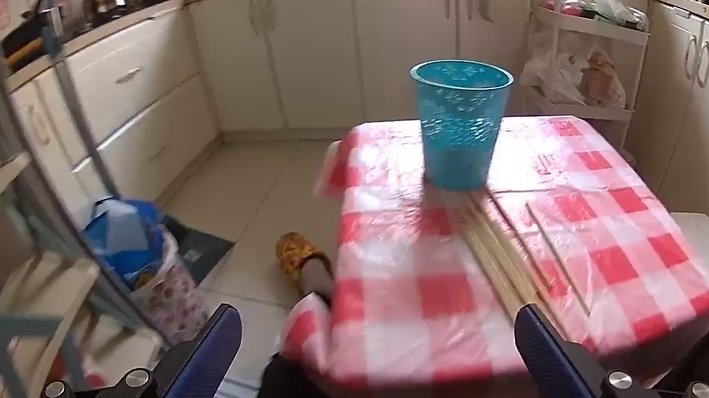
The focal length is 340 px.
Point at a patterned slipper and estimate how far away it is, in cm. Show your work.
Pixel: (294, 250)
Opposite edges: (284, 272), (316, 247)
Apparent span = sqrt((316 - 284)^2 + (272 - 247)^2) = 41 px
Real span: about 11.1 cm
Depth = focal length * real span / apparent span = 340 * 11.1 / 41 = 92.0 cm
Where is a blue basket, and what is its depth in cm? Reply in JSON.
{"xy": [462, 96], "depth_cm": 37.6}
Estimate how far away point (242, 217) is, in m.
1.15
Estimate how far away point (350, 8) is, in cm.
107.1
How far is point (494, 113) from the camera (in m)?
0.40
